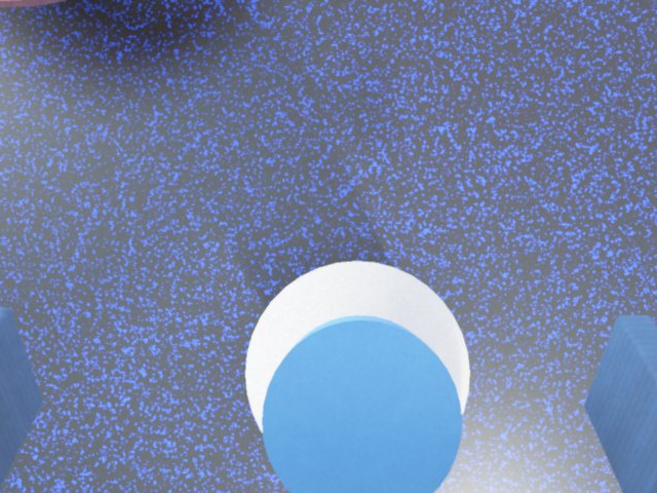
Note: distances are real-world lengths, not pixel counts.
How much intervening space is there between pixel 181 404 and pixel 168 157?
0.099 meters

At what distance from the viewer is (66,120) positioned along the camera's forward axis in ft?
0.823

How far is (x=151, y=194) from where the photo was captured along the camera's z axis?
248mm

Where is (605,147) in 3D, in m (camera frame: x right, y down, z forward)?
(0.111, -0.040, 0.243)

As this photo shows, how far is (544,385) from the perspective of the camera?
23.9 cm

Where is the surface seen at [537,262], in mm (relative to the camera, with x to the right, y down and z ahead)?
(83, 6, 241)

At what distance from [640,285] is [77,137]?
23.4cm

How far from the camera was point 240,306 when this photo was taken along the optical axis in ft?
0.801

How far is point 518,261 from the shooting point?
24.2cm

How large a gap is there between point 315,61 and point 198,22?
0.167 ft

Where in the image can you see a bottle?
(358,382)

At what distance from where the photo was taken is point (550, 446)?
0.779 ft

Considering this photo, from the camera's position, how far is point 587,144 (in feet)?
0.798

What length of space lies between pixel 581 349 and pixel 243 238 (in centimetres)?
14.1

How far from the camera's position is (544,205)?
24.2 cm
